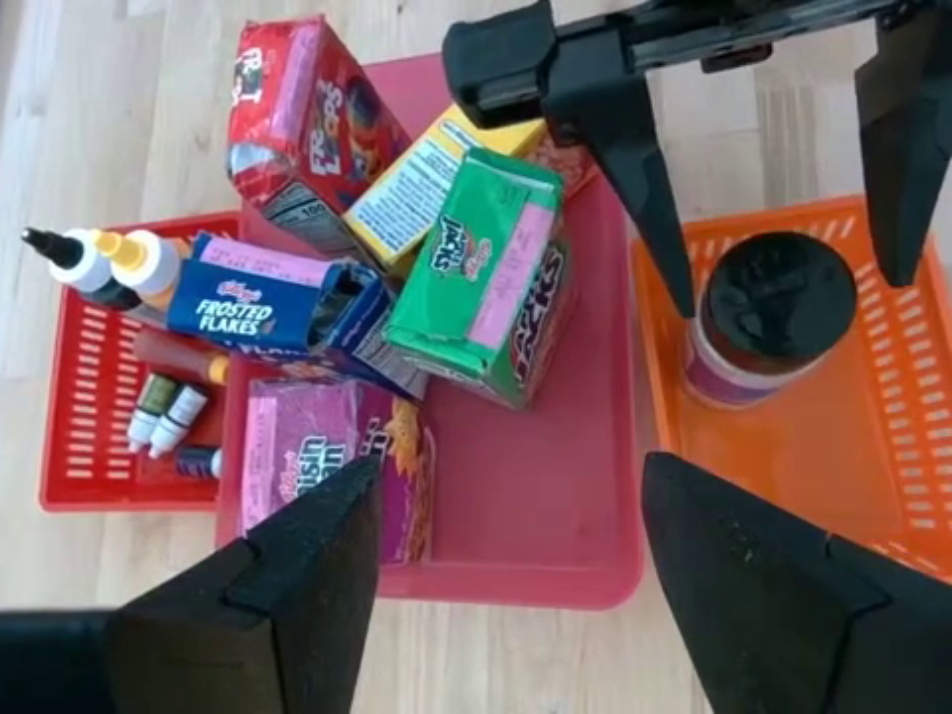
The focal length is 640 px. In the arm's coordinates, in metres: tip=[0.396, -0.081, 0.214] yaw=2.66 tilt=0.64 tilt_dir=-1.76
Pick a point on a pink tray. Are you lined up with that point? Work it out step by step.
Pink tray: pixel (574, 520)
Where the gripper would land if it went straight down: (567, 512)
Error right in the picture ~ 0.003 m
Error up in the picture ~ -0.004 m
Picture right, in the arm's axes = (cos(yaw), sin(yaw)) = (cos(2.66), sin(2.66)) = (-0.886, 0.463)
Picture up, in the arm's axes = (-sin(yaw), cos(yaw)) = (-0.463, -0.886)
Move = error right * picture right + error up * picture up = 0.003 * (-0.886, 0.463) + (-0.004) * (-0.463, -0.886) = (-0.001, 0.005) m
Target = tip + move = (0.396, -0.081) + (-0.001, 0.005) = (0.395, -0.076) m
Distance to move = sqrt((-0.001)**2 + 0.005**2) = 0.005 m
Lined up (within 0.02 m)? 0.005 < 0.02, so yes
